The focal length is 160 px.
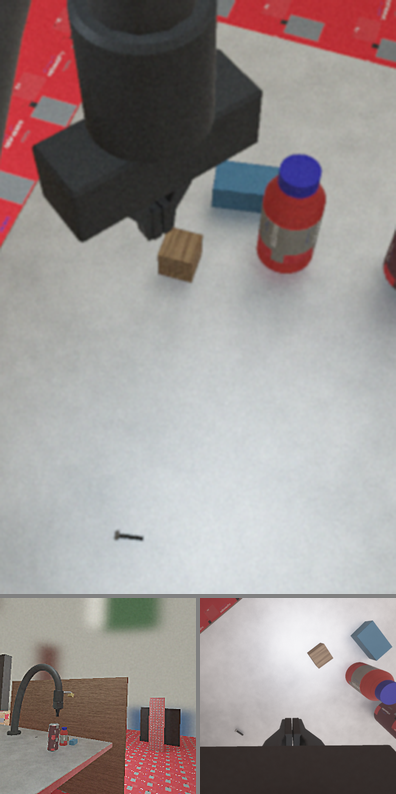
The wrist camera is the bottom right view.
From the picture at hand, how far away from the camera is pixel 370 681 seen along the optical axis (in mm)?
228

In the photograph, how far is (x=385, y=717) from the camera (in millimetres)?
297

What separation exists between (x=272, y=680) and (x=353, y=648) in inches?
6.04

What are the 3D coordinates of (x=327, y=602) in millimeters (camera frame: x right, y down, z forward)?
(45, -147, 254)

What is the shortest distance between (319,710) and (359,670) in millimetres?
110

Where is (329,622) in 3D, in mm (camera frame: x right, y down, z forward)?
(51, -120, 266)

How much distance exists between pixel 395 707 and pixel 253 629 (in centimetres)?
28.1

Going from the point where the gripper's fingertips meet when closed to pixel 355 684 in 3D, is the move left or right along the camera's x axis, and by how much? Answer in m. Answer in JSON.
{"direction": "right", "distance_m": 0.097}

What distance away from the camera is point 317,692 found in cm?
30.9

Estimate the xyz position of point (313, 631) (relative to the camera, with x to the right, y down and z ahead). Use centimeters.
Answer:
(2.5, -10.7, 26.8)

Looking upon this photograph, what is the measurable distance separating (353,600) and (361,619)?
33 millimetres

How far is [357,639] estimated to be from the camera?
0.861 ft

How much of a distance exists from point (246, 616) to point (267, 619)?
32 mm

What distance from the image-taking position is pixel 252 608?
0.810ft

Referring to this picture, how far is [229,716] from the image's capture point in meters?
0.312

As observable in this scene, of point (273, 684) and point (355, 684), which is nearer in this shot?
point (355, 684)

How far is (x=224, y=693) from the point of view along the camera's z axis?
0.962 feet

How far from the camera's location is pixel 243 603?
24.3 cm

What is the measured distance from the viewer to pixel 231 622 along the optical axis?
0.251m

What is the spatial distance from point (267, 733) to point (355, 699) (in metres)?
0.190

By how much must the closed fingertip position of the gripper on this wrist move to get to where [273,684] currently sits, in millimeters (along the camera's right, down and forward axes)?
(-40, -50, 139)
